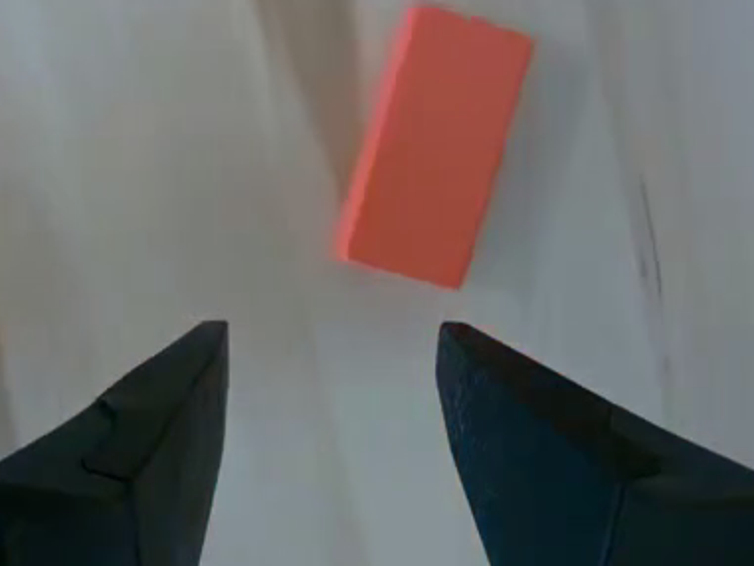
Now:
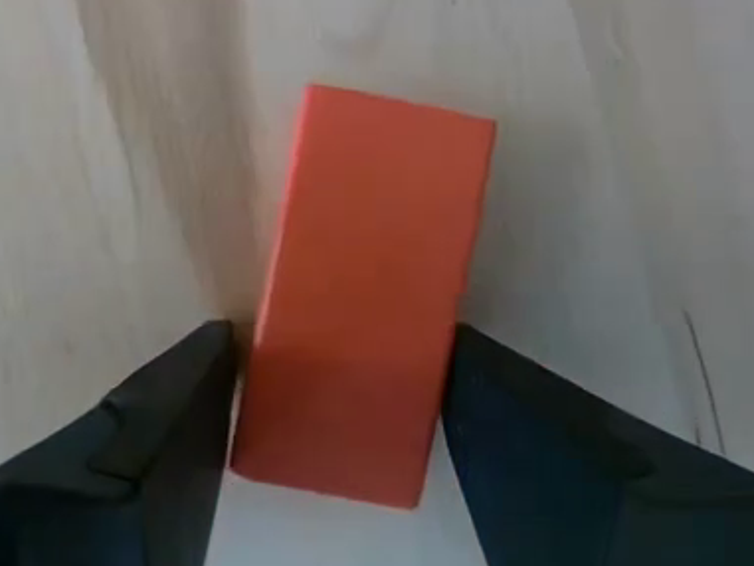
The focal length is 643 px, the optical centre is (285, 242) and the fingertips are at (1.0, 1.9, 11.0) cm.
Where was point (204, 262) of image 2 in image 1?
[320, 134]
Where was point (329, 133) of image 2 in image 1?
[423, 46]
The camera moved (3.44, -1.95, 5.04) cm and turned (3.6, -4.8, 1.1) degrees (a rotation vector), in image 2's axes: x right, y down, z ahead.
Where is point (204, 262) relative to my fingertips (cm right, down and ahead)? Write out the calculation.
Same point in image 1: (320, 134)
Lens distortion: small
Without the rotation = (320, 134) rotated by (-3.6, 4.8, -1.1) degrees = (372, 173)
Parallax in x = 372 - 204 = 168 px
Pixels from centre = 372 - 285 = 87 px
Depth = (focal length × move right - pixels from centre × move ahead) / parallax = (643 × 3.44 - 87 × 5.04) / 168 = (2211.92 - 438.48) / 168 = 1773.44 / 168 = 10.6 cm
Right of the camera = (x - centre x) × depth / focal length = (204 - 285) × 10.6 / 643 = -1.3 cm
Down from the camera = (y - centre y) × depth / focal length = (262 - 242) × 10.6 / 643 = 0.3 cm
From the fingertips = (right, down, depth) - fingertips = (-1.3, 0.3, 10.6) - (1.0, 1.9, 11.0) = (-2.3, -1.6, -0.4) cm
Between the fingers? maybe
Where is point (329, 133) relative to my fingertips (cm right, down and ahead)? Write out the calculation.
Same point in image 1: (423, 46)
Lens distortion: small
Without the rotation = (423, 46) rotated by (-3.6, 4.8, -1.1) degrees = (474, 83)
Parallax in x = 474 - 329 = 145 px
Pixels from centre = 474 - 285 = 189 px
Depth = (focal length × move right - pixels from centre × move ahead) / parallax = (643 × 3.44 - 189 × 5.04) / 145 = (2211.92 - 952.56) / 145 = 1259.36 / 145 = 8.7 cm
Right of the camera = (x - centre x) × depth / focal length = (329 - 285) × 8.7 / 643 = 0.6 cm
Down from the camera = (y - centre y) × depth / focal length = (133 - 242) × 8.7 / 643 = -1.5 cm
From the fingertips = (right, down, depth) - fingertips = (0.6, -1.5, 8.7) - (1.0, 1.9, 11.0) = (-0.4, -3.4, -2.3) cm
Between the fingers? no
